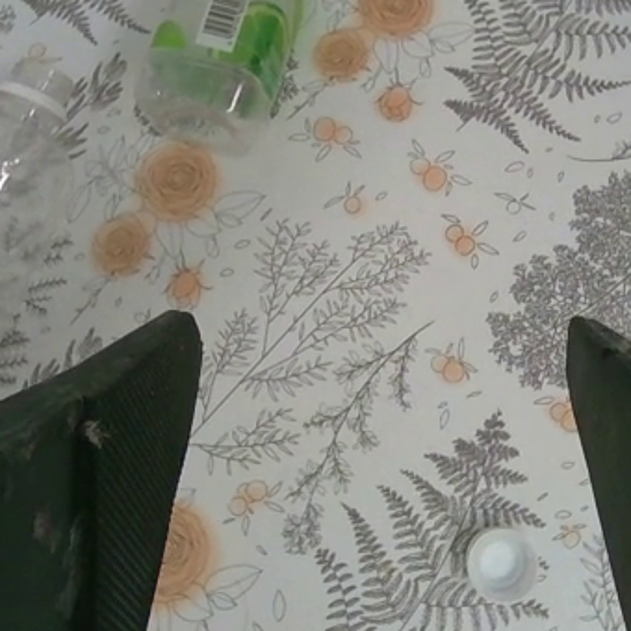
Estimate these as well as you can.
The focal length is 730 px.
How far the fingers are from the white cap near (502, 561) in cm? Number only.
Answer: 22.3
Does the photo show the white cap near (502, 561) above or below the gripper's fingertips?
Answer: Below.
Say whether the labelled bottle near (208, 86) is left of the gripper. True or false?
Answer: True.
